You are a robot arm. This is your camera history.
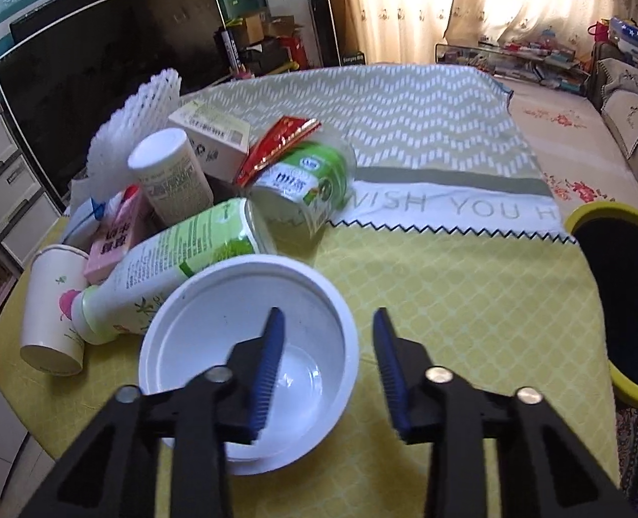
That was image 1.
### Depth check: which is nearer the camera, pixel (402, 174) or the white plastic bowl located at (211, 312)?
the white plastic bowl located at (211, 312)

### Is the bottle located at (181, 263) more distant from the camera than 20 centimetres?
no

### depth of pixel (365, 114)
33.2 centimetres

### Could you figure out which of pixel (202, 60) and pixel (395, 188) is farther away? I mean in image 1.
pixel (202, 60)

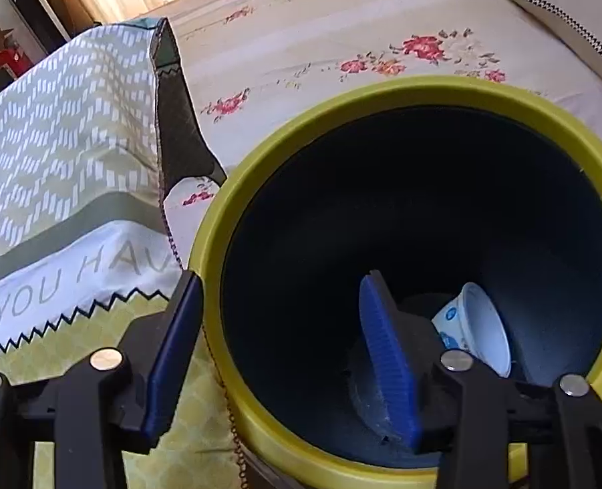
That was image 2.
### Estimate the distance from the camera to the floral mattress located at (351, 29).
121.1 centimetres

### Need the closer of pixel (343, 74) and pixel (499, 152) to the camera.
pixel (499, 152)

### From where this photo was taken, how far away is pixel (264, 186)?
24.7 centimetres

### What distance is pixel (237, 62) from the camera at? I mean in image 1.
173.1 centimetres

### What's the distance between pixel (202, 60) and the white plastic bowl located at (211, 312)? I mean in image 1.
212.0 centimetres

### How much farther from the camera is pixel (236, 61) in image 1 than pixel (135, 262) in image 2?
154.8 centimetres

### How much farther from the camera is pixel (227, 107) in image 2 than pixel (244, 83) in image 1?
72.6 centimetres

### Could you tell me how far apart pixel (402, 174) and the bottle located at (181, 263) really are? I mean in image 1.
18.9 centimetres

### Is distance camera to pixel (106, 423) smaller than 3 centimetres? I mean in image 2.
no

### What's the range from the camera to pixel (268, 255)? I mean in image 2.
25.2 centimetres

